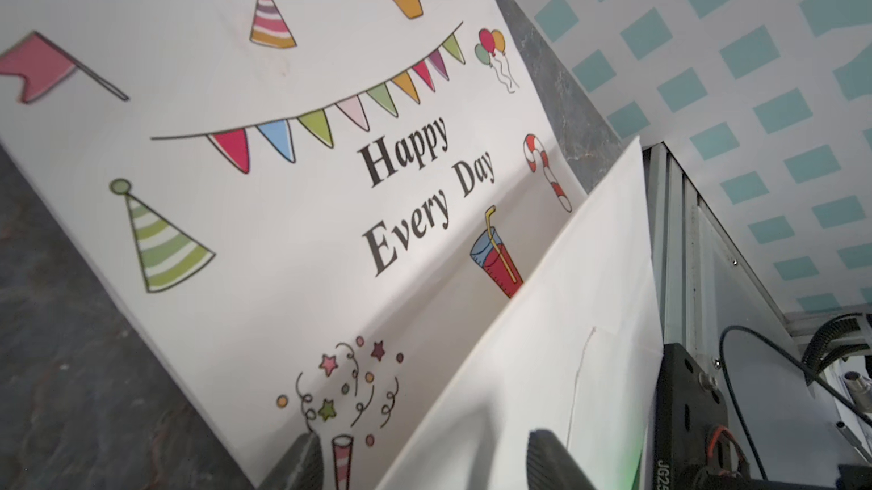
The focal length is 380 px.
how far is the hand from the paper at (305,188) at the finger tips

8.3 cm

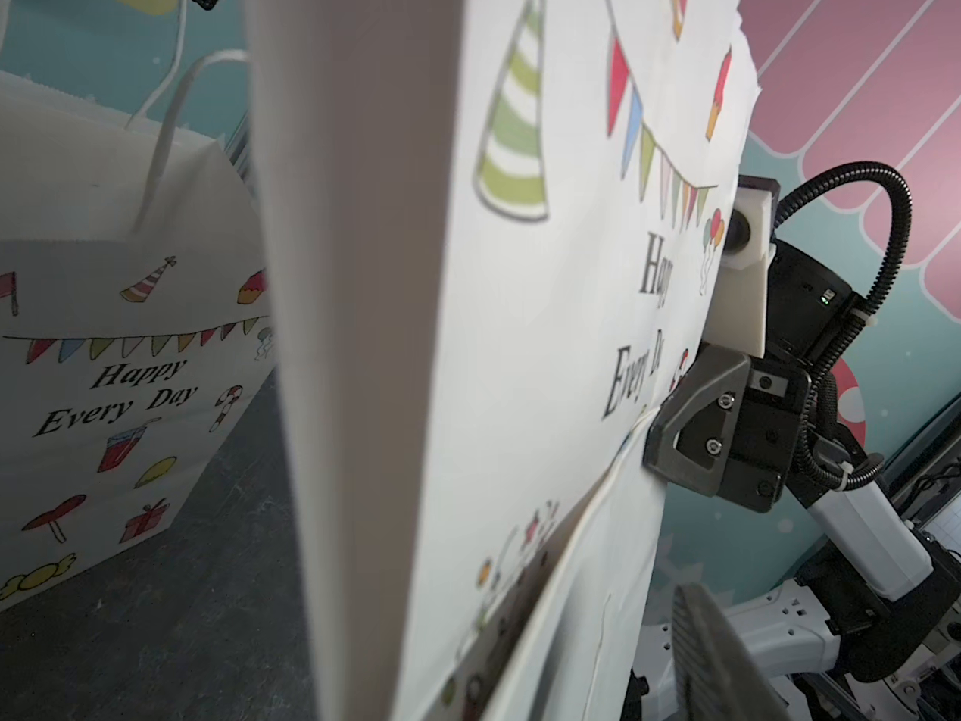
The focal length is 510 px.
how far is the hand from the bag at (47,347) at the finger tips

27.0 cm

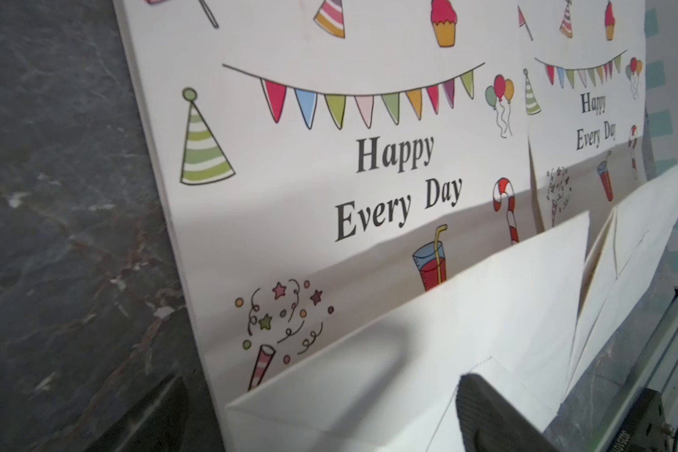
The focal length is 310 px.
how far is the hand from the paper at (580,25) at the finger tips

30.6 cm

